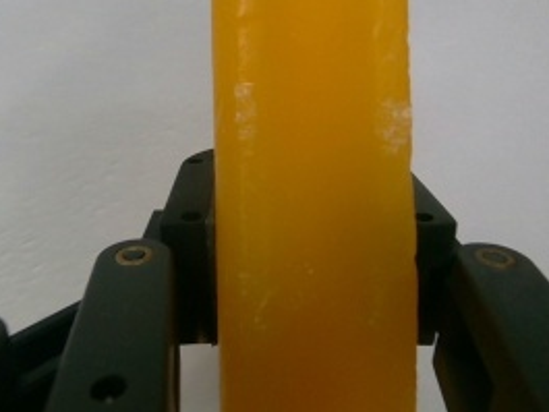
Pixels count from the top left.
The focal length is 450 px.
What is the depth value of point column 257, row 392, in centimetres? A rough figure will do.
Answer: I'd estimate 8 centimetres.
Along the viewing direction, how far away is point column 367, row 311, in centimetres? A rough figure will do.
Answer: It's 8 centimetres away.
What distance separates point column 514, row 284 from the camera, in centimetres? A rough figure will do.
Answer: Maybe 7 centimetres.
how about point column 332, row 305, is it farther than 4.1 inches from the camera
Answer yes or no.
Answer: No
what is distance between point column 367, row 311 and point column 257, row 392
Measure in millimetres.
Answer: 23 millimetres
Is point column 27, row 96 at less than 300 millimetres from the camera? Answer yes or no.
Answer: Yes
